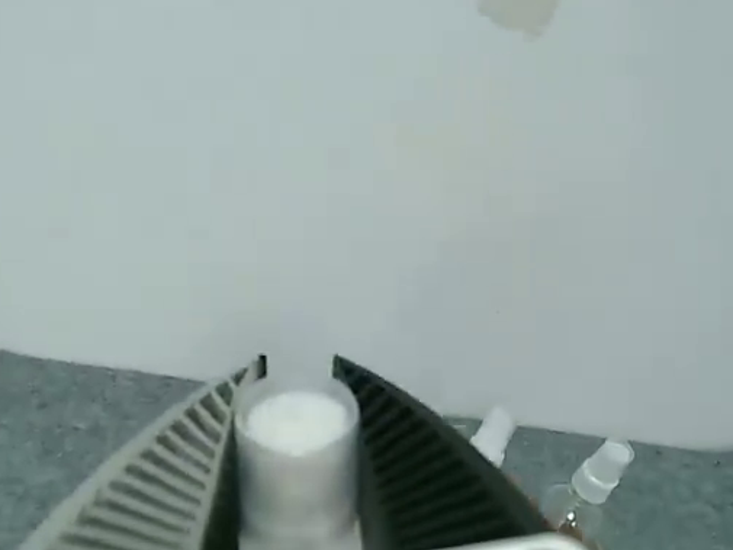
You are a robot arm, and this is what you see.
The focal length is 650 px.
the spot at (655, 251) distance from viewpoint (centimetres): 58.3
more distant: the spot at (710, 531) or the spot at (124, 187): spot at (710, 531)
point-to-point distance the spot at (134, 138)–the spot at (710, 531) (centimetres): 59.9
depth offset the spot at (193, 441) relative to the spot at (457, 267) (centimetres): -45.4
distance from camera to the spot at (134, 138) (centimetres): 44.8
